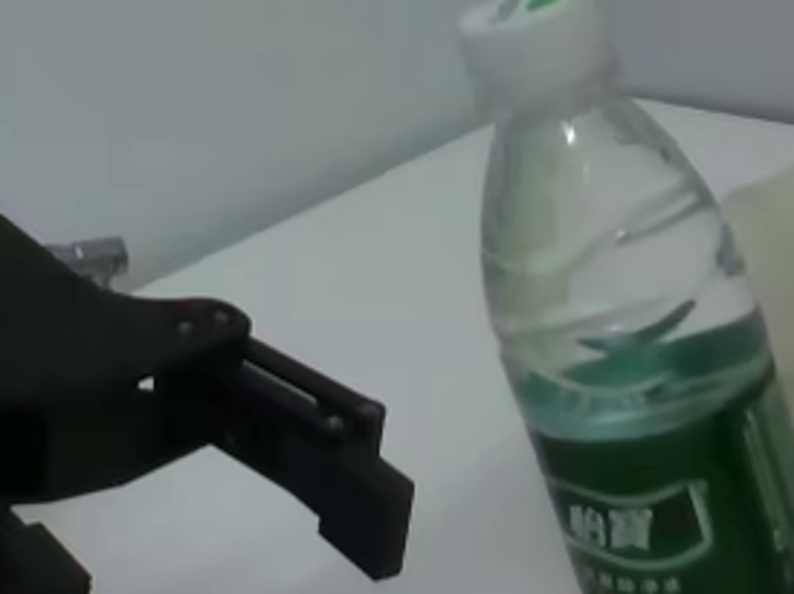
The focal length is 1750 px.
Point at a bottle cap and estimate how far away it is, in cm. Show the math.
Location: (531, 44)
Opposite edges: (467, 67), (601, 20)
Size in pixels = √((601 − 467)² + (67 − 20)²) = 142 px
Actual size ≈ 3.0 cm
Distance = focal length × actual size ÷ size in pixels = 1750 × 3.0 ÷ 142 = 37.0 cm
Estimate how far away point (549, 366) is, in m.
0.397
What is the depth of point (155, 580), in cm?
58.7
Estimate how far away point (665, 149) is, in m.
0.396
